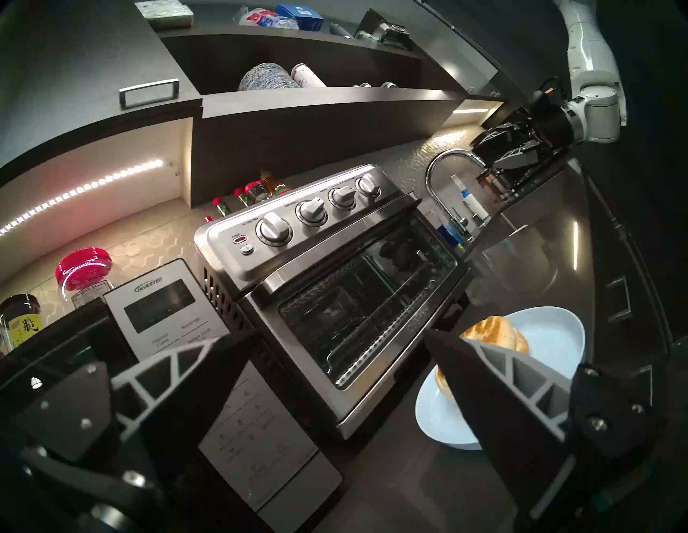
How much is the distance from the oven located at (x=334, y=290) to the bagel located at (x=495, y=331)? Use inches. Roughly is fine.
Roughly 8 inches
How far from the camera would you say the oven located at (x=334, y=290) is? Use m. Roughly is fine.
Roughly 0.36 meters
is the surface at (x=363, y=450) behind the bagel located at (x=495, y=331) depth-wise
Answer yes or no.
Yes
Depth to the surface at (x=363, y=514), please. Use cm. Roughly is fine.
Roughly 20 centimeters
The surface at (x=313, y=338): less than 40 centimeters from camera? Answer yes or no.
Yes
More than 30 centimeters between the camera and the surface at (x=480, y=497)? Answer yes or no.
No
